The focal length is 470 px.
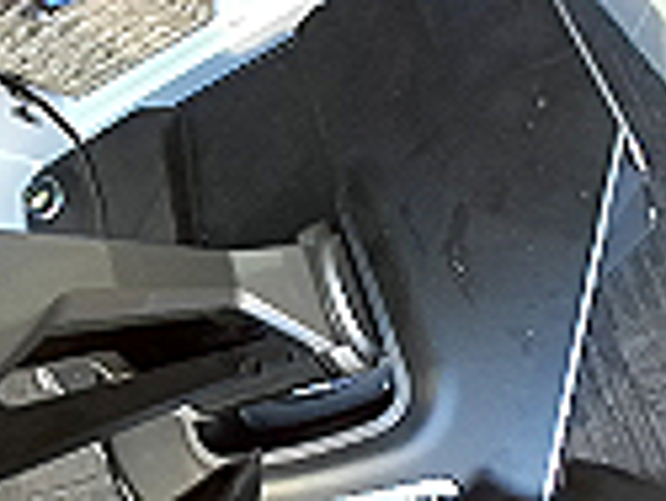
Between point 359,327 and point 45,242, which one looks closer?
point 45,242

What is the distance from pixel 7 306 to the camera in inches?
5.76

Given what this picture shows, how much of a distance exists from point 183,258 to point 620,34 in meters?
0.68

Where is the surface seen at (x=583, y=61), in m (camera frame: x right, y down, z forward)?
(0.206, -0.155, 0.383)

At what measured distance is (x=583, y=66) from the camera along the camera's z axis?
382 millimetres

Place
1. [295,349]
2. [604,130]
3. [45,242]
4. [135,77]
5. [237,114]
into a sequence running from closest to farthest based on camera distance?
1. [45,242]
2. [295,349]
3. [604,130]
4. [237,114]
5. [135,77]

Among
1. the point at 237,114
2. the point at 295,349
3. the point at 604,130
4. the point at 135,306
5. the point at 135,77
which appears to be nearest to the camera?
the point at 135,306

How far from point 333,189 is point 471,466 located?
11.04 inches

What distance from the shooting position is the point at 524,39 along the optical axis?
15.87 inches

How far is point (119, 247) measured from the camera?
19.7 centimetres

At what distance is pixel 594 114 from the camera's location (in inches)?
14.69

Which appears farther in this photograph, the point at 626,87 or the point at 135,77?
the point at 135,77

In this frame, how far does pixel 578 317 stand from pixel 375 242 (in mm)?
173

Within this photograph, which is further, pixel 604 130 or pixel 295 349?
pixel 604 130

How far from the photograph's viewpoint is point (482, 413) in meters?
0.37

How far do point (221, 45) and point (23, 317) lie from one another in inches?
27.68

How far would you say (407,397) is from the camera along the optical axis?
0.37 m

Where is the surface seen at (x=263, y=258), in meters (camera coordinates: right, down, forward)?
(-0.044, 0.005, 0.297)

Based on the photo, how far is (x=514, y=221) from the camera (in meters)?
0.38

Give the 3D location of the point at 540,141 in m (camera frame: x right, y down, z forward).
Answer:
(0.172, -0.090, 0.385)

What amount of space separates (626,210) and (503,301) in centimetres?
12.6

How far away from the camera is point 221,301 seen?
0.26 m

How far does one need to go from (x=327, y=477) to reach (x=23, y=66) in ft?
2.35
